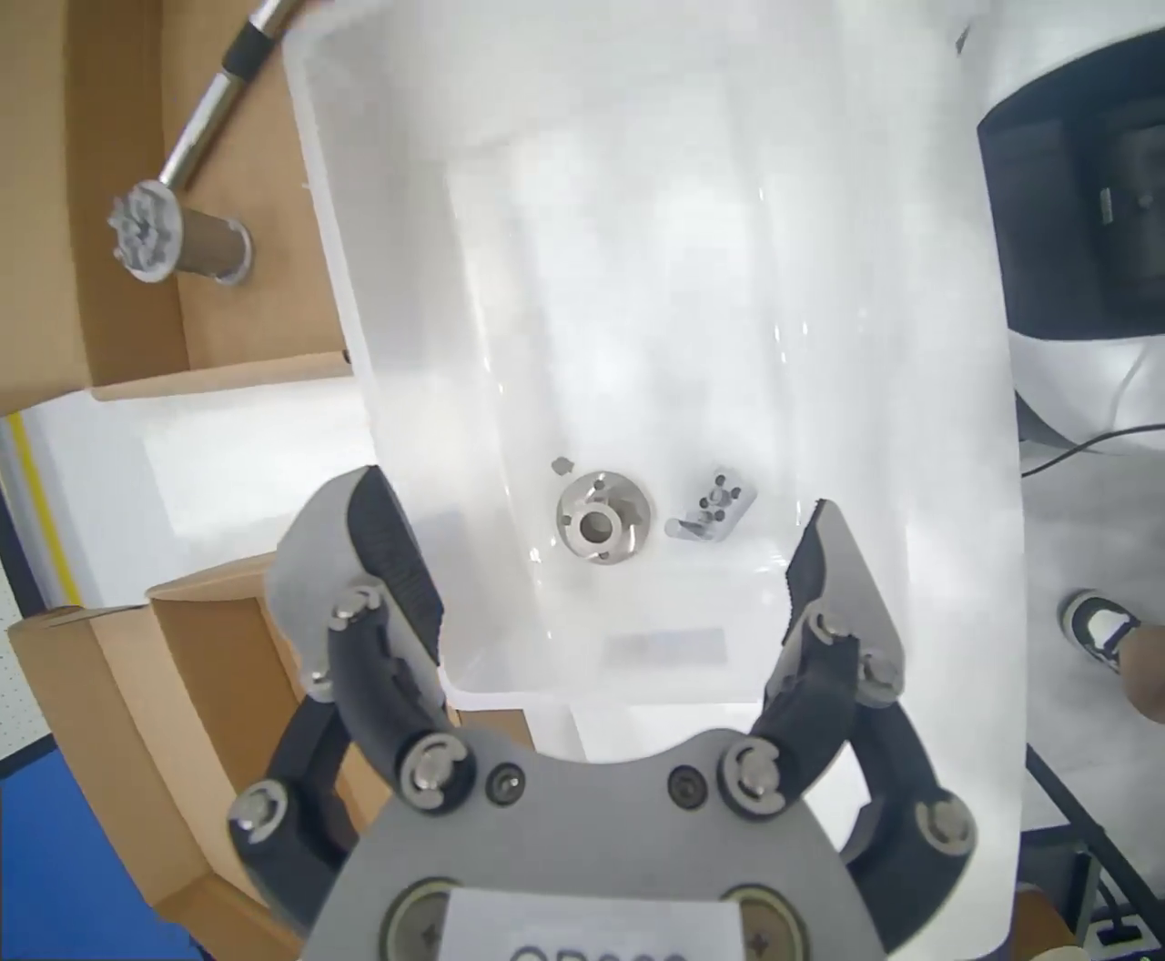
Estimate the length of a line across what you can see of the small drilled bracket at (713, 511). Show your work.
Actual span ≈ 4.5 cm
Edges: (686, 539), (743, 481)
Span in the image = sqrt((743 - 686)^2 + (539 - 481)^2) = 81 px
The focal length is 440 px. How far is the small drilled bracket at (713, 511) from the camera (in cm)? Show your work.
Depth = focal length * actual span / span in the image = 440 * 4.5 / 81 = 24.4 cm
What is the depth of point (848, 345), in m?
0.211
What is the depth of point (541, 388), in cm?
25.0
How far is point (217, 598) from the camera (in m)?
0.305
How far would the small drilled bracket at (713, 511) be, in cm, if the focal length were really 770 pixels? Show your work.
Depth = focal length * actual span / span in the image = 770 * 4.5 / 81 = 42.8 cm
